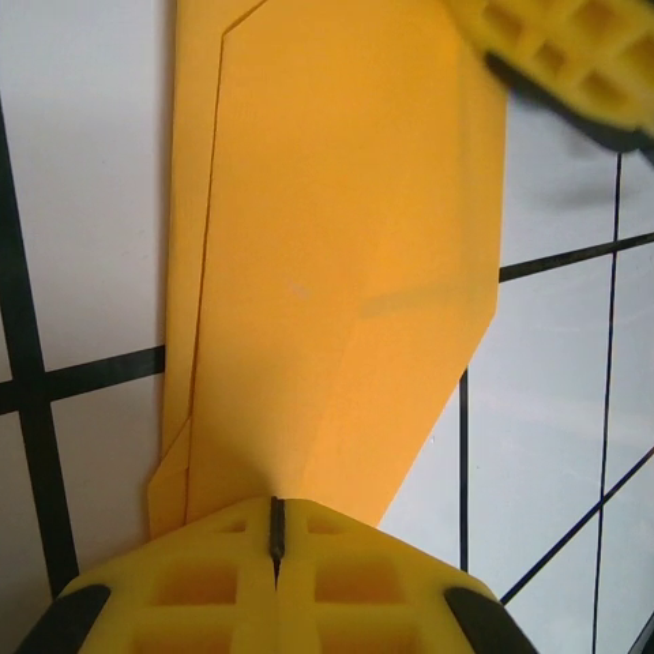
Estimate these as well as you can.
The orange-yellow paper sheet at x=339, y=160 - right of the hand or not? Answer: yes
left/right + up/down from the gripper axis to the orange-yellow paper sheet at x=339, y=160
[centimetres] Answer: Go 1.1 centimetres right and 5.7 centimetres up.
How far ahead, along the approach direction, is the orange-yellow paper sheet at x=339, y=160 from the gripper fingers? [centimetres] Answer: Around 3.2 centimetres forward.
